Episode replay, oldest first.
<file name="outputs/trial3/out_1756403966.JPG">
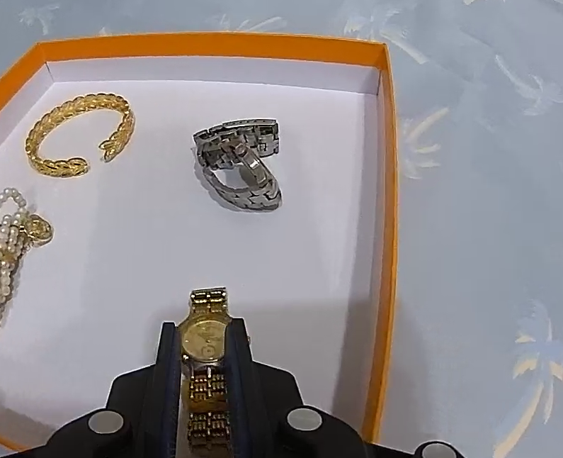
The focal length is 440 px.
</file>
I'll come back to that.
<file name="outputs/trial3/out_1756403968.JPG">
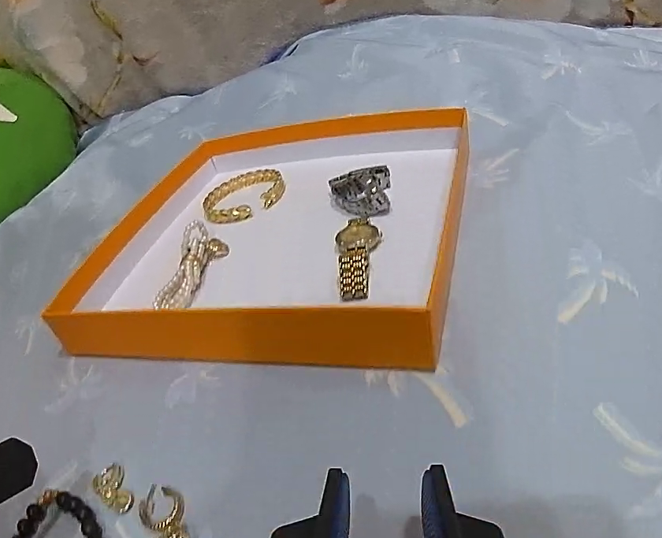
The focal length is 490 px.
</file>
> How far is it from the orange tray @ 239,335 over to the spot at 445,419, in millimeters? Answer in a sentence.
From the orange tray @ 239,335 to the spot at 445,419 it is 88 millimeters.
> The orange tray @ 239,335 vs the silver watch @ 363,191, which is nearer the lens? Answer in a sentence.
In the depth comparison of the orange tray @ 239,335 and the silver watch @ 363,191, the closer one is the orange tray.
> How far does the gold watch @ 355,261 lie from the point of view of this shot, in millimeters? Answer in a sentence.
Relative to the camera, the gold watch @ 355,261 sits at a depth of 233 millimeters.
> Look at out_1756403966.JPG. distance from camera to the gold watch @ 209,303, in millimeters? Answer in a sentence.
The camera is separated from the gold watch @ 209,303 by 138 millimeters.
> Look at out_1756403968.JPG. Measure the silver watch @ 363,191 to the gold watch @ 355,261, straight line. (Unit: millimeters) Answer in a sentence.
The gold watch @ 355,261 lies at a distance from the silver watch @ 363,191 of about 69 millimeters.
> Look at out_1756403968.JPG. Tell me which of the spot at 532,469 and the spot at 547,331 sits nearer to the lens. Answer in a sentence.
Depth-wise, of the spot at 532,469 and the spot at 547,331, the nearer is the spot at 532,469.
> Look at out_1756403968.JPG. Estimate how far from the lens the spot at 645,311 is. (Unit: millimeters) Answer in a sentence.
The z-distance from the camera to the spot at 645,311 is 173 millimeters.
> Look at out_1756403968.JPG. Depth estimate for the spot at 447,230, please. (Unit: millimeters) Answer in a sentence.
The depth of the spot at 447,230 is 203 millimeters.
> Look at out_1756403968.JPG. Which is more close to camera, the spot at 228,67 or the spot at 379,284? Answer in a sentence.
Comparing how far the spot at 228,67 and the spot at 379,284 are from the camera, the nearer is the spot at 379,284.
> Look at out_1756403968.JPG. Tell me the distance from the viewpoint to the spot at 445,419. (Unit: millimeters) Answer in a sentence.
The range from the camera to the spot at 445,419 is 158 millimeters.
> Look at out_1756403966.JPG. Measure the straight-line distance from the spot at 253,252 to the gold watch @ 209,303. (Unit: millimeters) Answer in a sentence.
The distance from the spot at 253,252 to the gold watch @ 209,303 is 31 millimeters.
